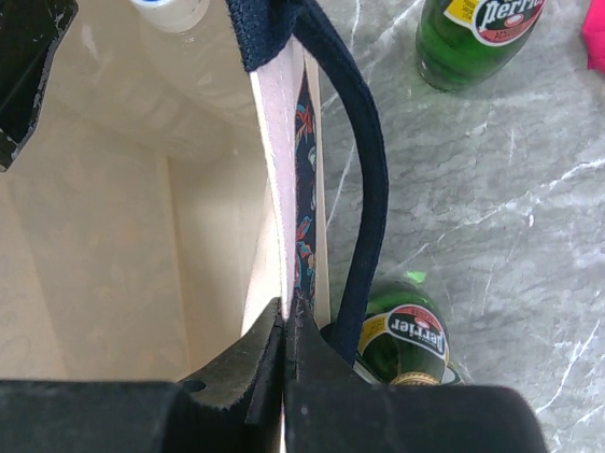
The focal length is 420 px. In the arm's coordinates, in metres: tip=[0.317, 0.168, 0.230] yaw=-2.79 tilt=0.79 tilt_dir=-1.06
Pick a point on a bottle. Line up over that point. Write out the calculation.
Bottle: pixel (468, 38)
Going straight down, the gripper lands at: (341, 252)
Offset right in the image ≈ 0.081 m
Offset up in the image ≈ 0.133 m
Image right, in the arm's axes = (cos(yaw), sin(yaw)) = (cos(-2.79), sin(-2.79)) = (-0.939, -0.344)
Image up, in the arm's axes = (-sin(yaw), cos(yaw)) = (0.344, -0.939)
Move = offset right × image right + offset up × image up = 0.081 × (-0.939, -0.344) + 0.133 × (0.344, -0.939) = (-0.030, -0.153) m
Goal = tip + move = (0.317, 0.168) + (-0.030, -0.153) = (0.287, 0.015) m
Length of the move = √((-0.030)² + (-0.153)²) = 0.156 m
Already lined up (within 0.02 m)? 0.156 ≥ 0.02, so no
